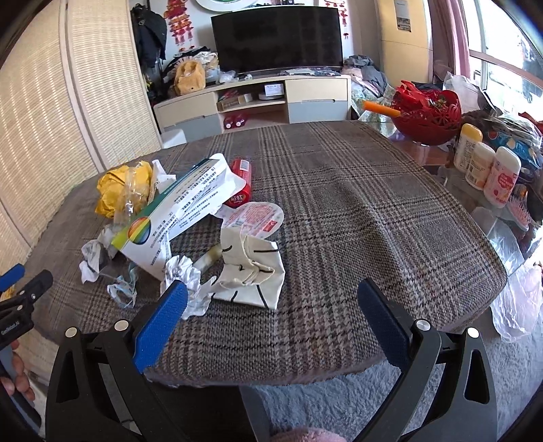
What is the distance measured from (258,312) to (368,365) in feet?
0.344

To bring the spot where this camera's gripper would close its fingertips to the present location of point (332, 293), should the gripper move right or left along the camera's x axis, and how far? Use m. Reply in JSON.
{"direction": "right", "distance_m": 0.053}

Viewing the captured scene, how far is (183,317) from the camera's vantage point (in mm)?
163

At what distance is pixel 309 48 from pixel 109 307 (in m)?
2.014

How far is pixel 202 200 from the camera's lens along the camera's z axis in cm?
20.1

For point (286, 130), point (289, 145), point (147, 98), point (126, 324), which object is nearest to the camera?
point (126, 324)

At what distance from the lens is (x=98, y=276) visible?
0.208m

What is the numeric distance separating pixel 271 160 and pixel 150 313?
13.06 inches

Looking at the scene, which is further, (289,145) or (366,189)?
(289,145)

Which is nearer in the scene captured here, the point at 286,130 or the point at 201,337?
the point at 201,337

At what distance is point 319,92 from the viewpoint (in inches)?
49.46

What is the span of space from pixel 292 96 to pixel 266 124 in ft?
1.025

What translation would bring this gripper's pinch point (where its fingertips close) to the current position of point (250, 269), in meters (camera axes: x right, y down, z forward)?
(-0.018, 0.003, 0.049)

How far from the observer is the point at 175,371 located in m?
0.132

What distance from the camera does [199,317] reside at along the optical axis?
16.7cm

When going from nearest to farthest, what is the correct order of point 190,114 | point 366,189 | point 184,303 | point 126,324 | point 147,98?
point 126,324, point 184,303, point 366,189, point 147,98, point 190,114

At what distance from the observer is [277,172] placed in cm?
32.8

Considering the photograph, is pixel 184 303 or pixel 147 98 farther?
pixel 147 98

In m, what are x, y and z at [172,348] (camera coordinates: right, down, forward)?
(-0.086, 0.109, 0.145)

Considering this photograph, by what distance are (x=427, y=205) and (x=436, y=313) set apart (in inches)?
6.32

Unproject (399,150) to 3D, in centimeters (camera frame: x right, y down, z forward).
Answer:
(26.0, -14.8, 34.6)

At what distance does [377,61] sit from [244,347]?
217.1 cm

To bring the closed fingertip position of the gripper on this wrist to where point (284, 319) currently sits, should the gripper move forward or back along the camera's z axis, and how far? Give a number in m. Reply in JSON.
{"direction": "forward", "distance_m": 0.031}

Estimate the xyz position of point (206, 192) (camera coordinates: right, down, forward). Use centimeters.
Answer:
(-6.3, -3.1, 19.5)

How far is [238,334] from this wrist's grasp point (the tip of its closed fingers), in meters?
0.065

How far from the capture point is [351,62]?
1.299 meters

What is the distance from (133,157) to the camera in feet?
2.716
